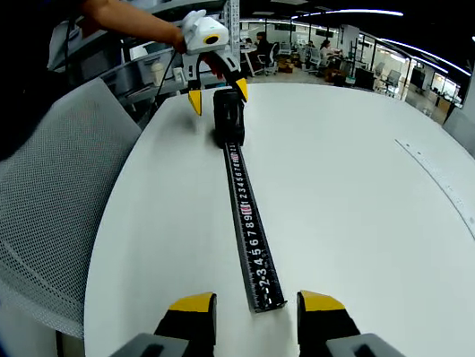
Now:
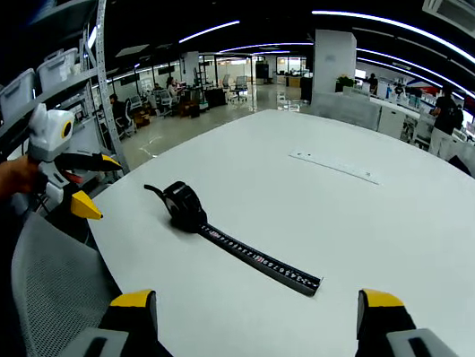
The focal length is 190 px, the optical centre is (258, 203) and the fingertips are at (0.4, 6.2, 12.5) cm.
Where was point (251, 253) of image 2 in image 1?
[245, 197]
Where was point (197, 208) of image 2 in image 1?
[235, 120]
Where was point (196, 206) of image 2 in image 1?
[235, 118]
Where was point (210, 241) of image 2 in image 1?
[224, 163]
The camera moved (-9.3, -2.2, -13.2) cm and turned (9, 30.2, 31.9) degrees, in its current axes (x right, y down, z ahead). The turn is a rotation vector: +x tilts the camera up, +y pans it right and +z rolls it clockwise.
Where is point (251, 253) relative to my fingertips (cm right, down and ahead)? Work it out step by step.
Match in image 1: (245, 197)
Lens distortion: small
With the camera's turn undone = (245, 197) rotated by (-9, -30.2, -31.9) degrees = (142, 269)
Disparity in x = 142 − 251 = -109 px
Pixels from centre = 142 − 258 = -116 px
Depth = (focal length × move right − pixels from centre × move ahead) ÷ disparity = (190 × (-9.3) − (-116) × (-13.2)) ÷ (-109) = (-1767 − 1531.2) ÷ (-109) = -3298.2 ÷ (-109) = 30.3 cm
Right of the camera ≈ -1.2 cm
Down from the camera ≈ 8.1 cm
Offset = (right, down, depth) − fingertips = (-1.2, 8.1, 30.3) − (0.4, 6.2, 12.5) = (-1.6, 1.9, 17.8) cm
Is that point where the fingertips would close? no
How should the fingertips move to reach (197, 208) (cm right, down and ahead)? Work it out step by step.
Match in image 1: (235, 120)
Lens distortion: small
With the camera's turn undone = (235, 120) rotated by (-9, -30.2, -31.9) degrees = (77, 196)
Disparity in x = 77 − 197 = -120 px
Pixels from centre = 77 − 258 = -181 px
Depth = (focal length × move right − pixels from centre × move ahead) ÷ disparity = (190 × (-9.3) − (-181) × (-13.2)) ÷ (-120) = (-1767 − 2389.2) ÷ (-120) = -4156.2 ÷ (-120) = 34.6 cm
Right of the camera ≈ -11.6 cm
Down from the camera ≈ 0.9 cm
Offset = (right, down, depth) − fingertips = (-11.6, 0.9, 34.6) − (0.4, 6.2, 12.5) = (-12.0, -5.3, 22.1) cm
Is that point where the fingertips would close? no
